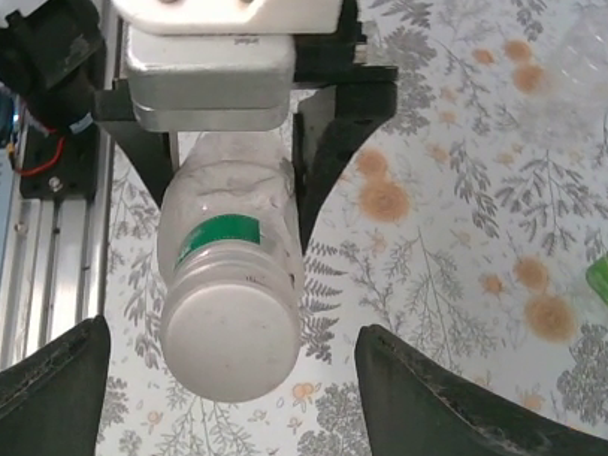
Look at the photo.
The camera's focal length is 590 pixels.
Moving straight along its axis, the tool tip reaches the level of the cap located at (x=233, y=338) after 0.007 metres.
